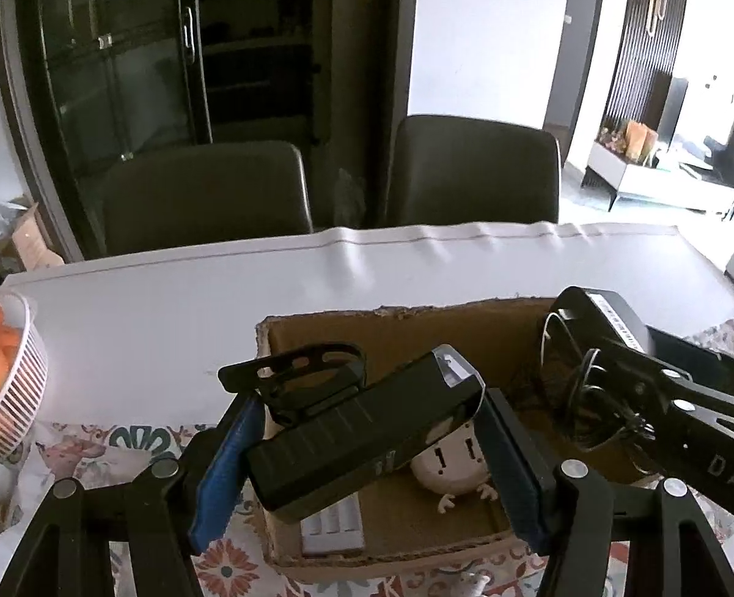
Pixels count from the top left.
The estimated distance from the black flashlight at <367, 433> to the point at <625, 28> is 115.2 in.
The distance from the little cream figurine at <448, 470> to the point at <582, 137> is 117.2 in.
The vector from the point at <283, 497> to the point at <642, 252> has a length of 29.4 in.
